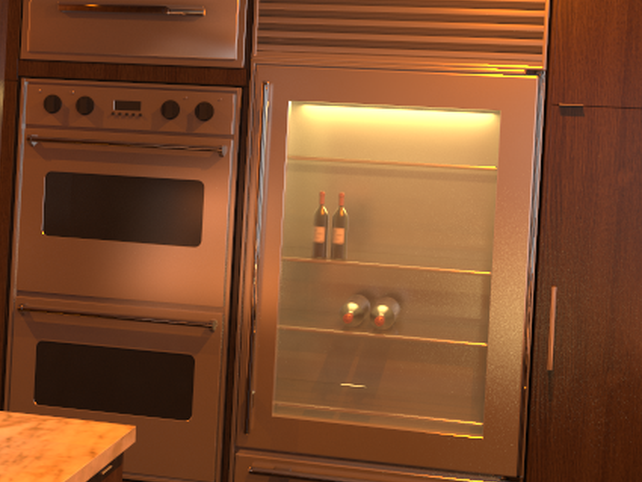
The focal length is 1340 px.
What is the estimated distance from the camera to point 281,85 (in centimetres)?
427

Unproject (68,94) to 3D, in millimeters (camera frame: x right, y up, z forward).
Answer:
(-835, 484, 4372)

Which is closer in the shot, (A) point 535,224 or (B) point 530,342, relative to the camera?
(A) point 535,224

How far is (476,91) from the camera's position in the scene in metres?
4.20

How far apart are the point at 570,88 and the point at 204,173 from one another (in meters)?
1.17

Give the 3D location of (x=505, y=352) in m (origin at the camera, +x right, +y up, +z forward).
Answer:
(0.56, -0.34, 4.24)

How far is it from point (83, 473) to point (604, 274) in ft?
6.69

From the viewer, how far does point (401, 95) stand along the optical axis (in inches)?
166

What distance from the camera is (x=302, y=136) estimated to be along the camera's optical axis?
4.30m

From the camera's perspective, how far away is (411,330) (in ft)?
14.1

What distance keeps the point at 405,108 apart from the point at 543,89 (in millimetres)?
418

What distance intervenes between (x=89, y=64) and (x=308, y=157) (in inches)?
31.3

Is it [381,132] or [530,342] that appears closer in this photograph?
[381,132]

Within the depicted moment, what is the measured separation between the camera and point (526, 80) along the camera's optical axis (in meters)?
4.18

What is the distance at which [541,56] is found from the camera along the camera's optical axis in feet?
13.8

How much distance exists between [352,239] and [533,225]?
1.82ft

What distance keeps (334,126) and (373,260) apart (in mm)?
443

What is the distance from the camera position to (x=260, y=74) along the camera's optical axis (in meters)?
4.27

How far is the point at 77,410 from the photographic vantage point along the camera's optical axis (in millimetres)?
4439

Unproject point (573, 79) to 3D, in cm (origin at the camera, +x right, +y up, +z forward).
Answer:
(76, 50, 418)
